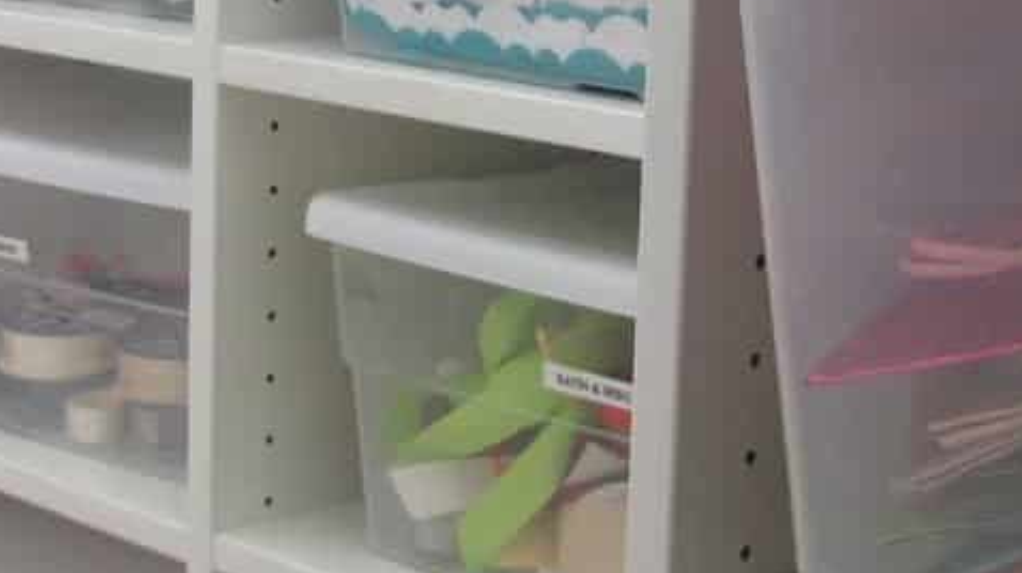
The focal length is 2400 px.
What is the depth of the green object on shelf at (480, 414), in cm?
130.8
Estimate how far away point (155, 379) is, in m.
1.550
